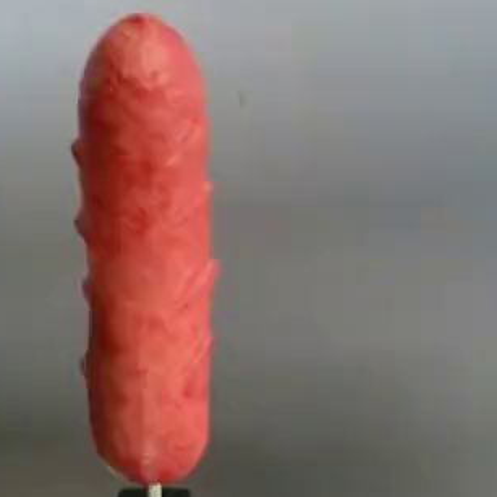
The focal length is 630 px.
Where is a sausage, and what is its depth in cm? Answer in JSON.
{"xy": [143, 144], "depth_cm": 12.0}
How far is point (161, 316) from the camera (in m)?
0.13
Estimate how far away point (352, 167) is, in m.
0.33
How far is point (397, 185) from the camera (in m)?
0.34
